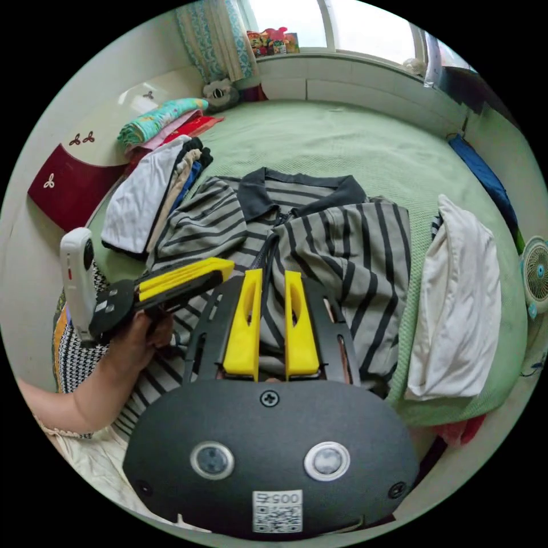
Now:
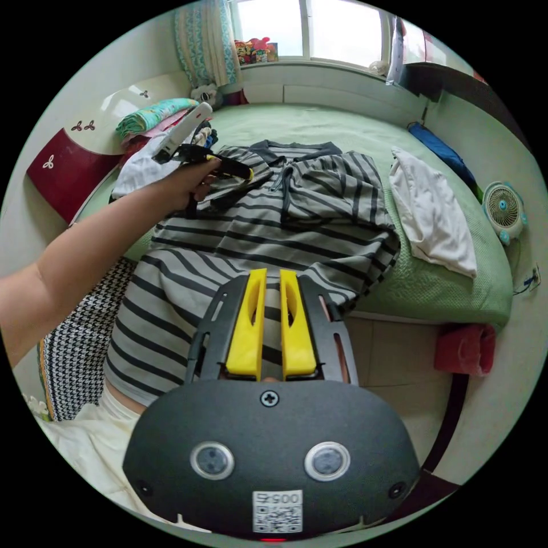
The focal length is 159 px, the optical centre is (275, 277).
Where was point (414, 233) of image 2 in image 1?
[419, 376]
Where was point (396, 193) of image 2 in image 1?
[425, 300]
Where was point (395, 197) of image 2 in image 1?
[422, 307]
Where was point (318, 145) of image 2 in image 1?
[333, 181]
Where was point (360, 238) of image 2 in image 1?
hidden
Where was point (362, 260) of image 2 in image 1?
hidden
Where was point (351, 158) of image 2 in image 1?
[377, 215]
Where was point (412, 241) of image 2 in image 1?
[409, 388]
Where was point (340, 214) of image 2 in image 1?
hidden
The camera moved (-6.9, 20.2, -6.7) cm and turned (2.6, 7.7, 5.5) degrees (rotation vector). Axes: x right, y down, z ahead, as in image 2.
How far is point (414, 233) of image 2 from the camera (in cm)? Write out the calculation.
Match in image 1: (419, 376)
Lens distortion: too large to triangulate
Depth by eye ≈ 22.2 cm
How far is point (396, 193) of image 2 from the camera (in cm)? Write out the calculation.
Match in image 1: (425, 300)
Lens distortion: too large to triangulate
Depth by eye ≈ 25.7 cm
